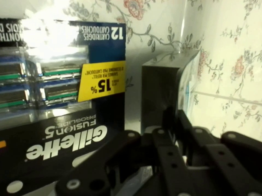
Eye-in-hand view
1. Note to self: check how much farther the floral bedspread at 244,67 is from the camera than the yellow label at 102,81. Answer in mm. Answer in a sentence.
The difference in camera distance, the floral bedspread at 244,67 minus the yellow label at 102,81, is 173 millimetres.
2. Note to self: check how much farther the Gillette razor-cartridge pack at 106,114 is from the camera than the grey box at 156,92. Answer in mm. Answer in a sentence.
The difference in camera distance, the Gillette razor-cartridge pack at 106,114 minus the grey box at 156,92, is 30 millimetres.
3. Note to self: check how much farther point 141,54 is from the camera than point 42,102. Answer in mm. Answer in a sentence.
The difference in camera distance, point 141,54 minus point 42,102, is 60 millimetres.
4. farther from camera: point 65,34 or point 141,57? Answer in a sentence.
Checking point 65,34 against point 141,57, the farther from the camera turns out to be point 141,57.
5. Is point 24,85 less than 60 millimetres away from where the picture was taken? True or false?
False
